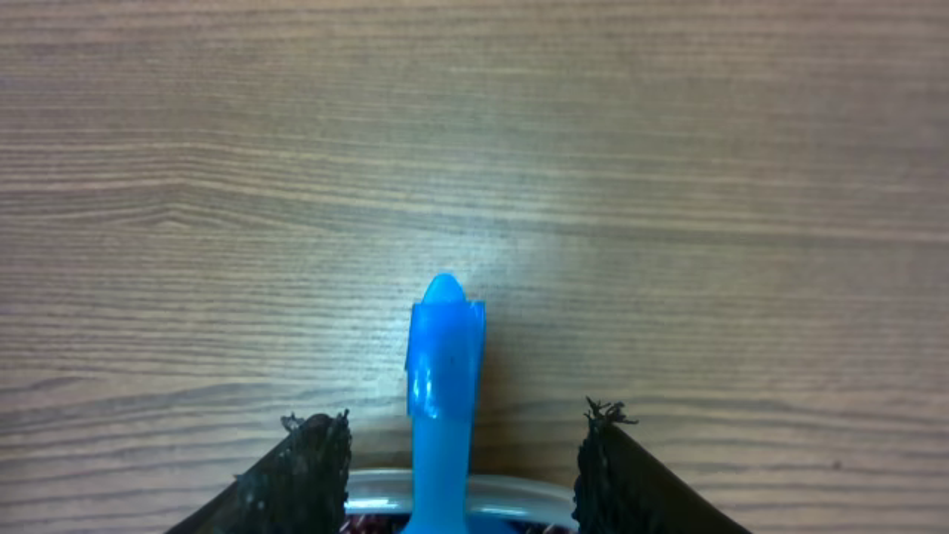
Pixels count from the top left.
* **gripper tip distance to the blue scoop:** 7.2 cm.
